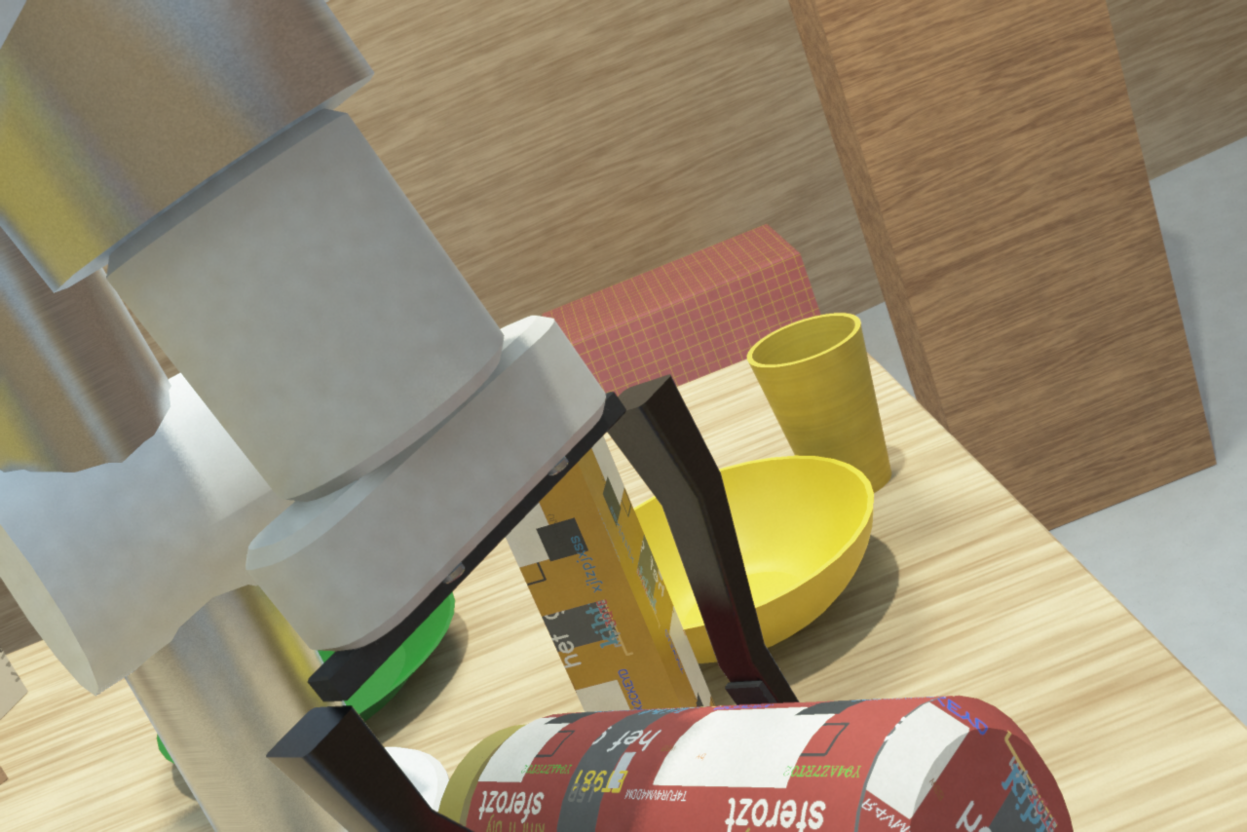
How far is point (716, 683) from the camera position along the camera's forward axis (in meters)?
0.67

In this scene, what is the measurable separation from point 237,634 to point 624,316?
2.58 meters

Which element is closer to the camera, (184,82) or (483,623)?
(184,82)

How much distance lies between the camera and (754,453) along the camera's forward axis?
35.14 inches

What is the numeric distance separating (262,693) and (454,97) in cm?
295.8

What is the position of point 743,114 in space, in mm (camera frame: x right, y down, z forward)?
(311, -779, 3547)

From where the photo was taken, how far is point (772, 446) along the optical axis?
0.89m

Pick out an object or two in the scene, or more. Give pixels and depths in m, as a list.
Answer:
- cup (824, 392): 0.750 m

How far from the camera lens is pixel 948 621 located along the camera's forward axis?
64.1cm

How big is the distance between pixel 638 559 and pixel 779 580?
0.18 meters

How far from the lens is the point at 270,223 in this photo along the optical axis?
0.24 m

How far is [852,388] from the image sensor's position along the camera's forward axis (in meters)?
0.76

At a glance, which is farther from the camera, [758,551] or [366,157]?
[758,551]

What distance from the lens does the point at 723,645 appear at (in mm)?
318

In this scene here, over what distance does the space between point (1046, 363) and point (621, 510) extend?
190.4 centimetres

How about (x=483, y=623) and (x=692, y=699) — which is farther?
(x=483, y=623)

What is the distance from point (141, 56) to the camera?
0.721ft

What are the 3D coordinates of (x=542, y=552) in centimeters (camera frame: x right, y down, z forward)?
(-3.2, 5.3, 53.4)
